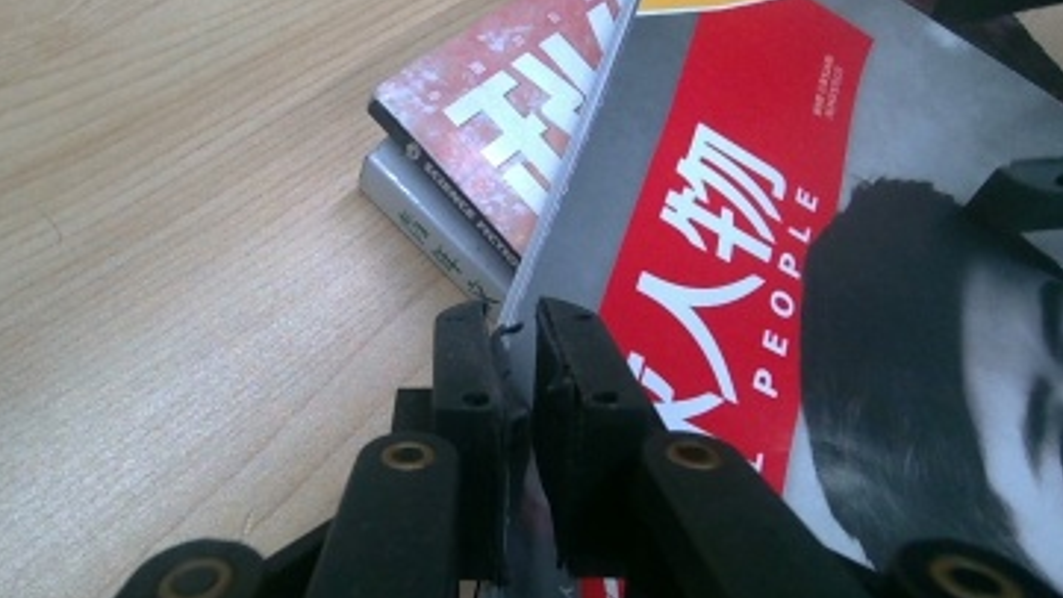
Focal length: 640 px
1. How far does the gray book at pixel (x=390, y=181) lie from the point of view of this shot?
14.6 cm
